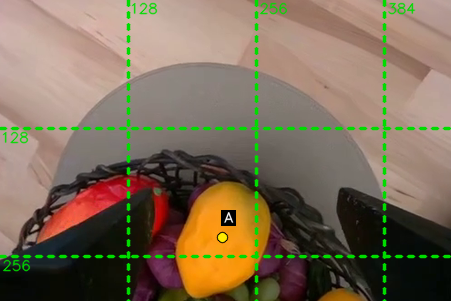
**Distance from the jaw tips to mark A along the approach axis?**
2.1 inches

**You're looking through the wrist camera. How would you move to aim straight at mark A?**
Left by 0.4 inches and down by 2.3 inches

